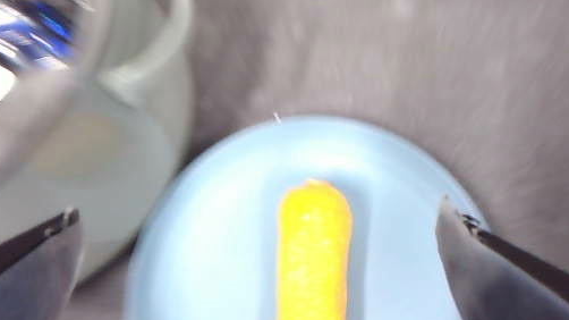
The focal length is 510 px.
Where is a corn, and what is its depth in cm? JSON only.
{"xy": [314, 275], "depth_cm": 26.0}
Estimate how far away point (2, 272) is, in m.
0.092
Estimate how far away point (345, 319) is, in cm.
27.7
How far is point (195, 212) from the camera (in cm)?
31.5
